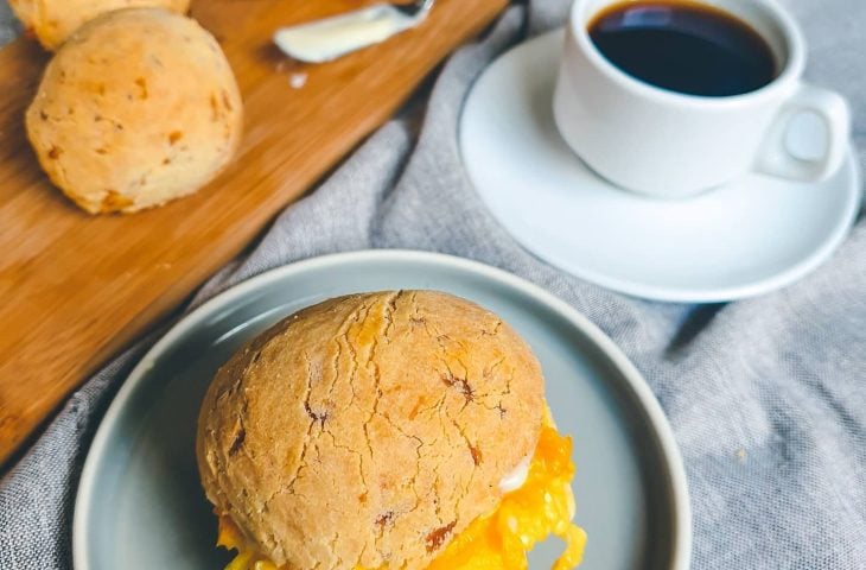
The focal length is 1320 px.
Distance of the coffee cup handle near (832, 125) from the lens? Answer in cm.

47.4

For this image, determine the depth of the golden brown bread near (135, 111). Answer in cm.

46.1

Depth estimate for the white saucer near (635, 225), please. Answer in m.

0.494

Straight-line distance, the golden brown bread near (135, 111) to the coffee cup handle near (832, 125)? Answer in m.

0.247

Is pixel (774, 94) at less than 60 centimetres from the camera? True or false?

true

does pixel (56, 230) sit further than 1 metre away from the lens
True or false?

false

